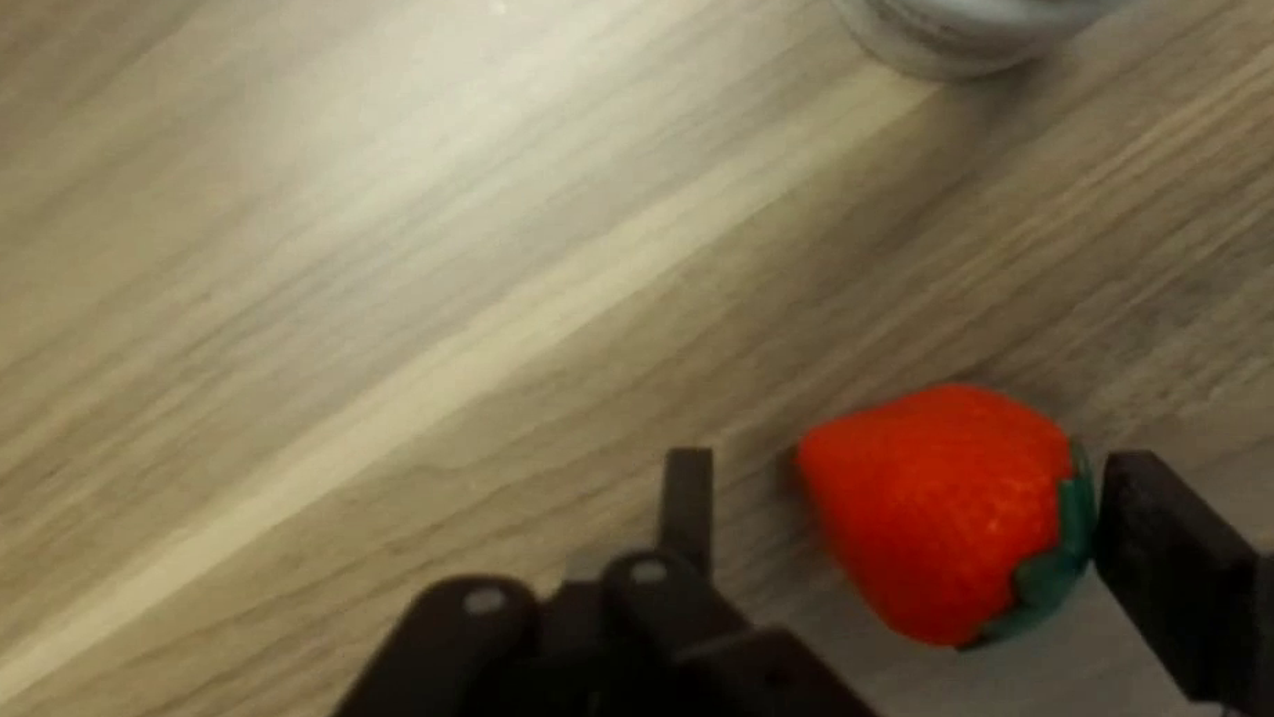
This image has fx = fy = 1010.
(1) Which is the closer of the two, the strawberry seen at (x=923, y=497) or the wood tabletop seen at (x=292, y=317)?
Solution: The strawberry.
